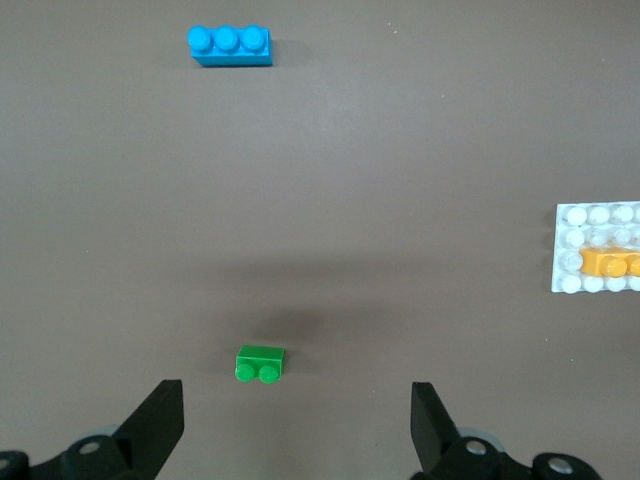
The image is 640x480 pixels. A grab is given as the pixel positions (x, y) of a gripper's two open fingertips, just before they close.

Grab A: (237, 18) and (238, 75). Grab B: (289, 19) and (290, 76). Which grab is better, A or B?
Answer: A

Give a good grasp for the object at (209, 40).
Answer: [[232, 24], [233, 70]]

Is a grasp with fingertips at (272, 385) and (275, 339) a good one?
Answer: Yes

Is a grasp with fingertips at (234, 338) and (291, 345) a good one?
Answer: No

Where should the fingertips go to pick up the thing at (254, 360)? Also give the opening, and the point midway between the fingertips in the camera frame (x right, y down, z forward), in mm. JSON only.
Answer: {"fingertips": [[232, 358], [288, 366]], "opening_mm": 81, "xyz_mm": [-89, 168, 551]}

